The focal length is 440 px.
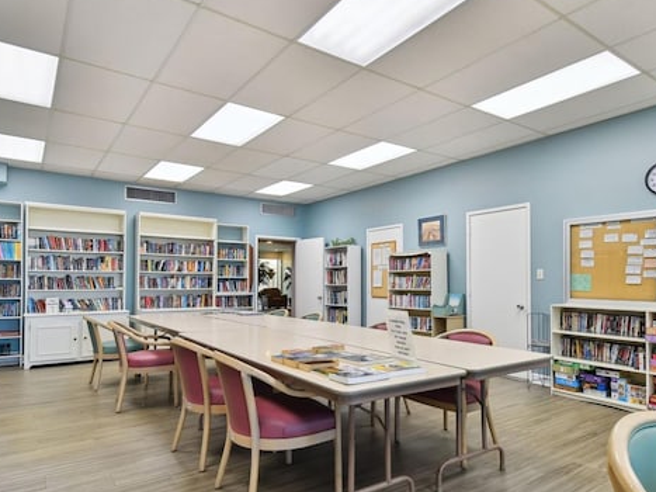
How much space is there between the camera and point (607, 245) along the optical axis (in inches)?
175

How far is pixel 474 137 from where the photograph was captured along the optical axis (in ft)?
16.7

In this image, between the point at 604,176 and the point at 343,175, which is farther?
the point at 343,175

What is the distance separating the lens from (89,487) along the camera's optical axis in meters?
2.73

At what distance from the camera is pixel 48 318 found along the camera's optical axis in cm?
665

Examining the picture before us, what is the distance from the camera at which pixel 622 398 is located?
4.00 metres

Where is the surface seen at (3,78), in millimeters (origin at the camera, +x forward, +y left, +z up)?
(3955, 2713, 1410)

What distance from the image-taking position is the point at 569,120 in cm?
450

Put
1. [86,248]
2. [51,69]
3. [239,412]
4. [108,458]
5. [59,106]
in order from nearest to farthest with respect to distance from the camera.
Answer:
[239,412] < [108,458] < [51,69] < [59,106] < [86,248]

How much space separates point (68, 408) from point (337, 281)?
4841 millimetres

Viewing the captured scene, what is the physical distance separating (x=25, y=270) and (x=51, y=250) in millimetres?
437

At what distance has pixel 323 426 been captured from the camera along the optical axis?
7.83ft

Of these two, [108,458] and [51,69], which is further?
[51,69]

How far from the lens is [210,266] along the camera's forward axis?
8.37 m

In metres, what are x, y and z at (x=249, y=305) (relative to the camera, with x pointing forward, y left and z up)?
(8.85, 1.53, -1.19)

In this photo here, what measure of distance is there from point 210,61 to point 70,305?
5335mm

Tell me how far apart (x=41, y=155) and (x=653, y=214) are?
7.39 meters

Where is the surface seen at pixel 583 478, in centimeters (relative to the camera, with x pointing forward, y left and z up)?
(260, -160, -145)

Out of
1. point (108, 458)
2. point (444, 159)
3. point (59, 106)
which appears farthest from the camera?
point (444, 159)

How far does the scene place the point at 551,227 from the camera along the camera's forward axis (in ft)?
16.4

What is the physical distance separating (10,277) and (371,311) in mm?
5529

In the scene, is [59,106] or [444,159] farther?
[444,159]

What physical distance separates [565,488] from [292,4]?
11.0 ft
